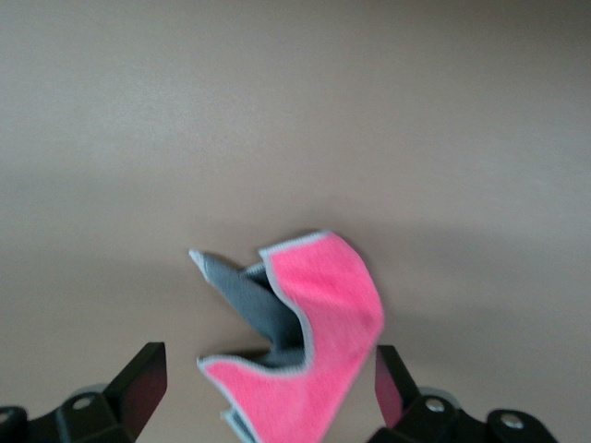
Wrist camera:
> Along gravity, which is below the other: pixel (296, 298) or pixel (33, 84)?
pixel (33, 84)
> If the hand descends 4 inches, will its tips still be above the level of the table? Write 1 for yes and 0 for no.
1
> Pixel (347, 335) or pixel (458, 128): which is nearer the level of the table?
pixel (458, 128)
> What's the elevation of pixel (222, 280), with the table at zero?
roughly 0.8 inches
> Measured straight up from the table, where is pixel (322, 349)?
roughly 1.5 inches
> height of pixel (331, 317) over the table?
roughly 1.1 inches
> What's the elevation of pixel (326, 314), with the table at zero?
roughly 1.2 inches
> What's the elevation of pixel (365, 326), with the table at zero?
roughly 0.6 inches
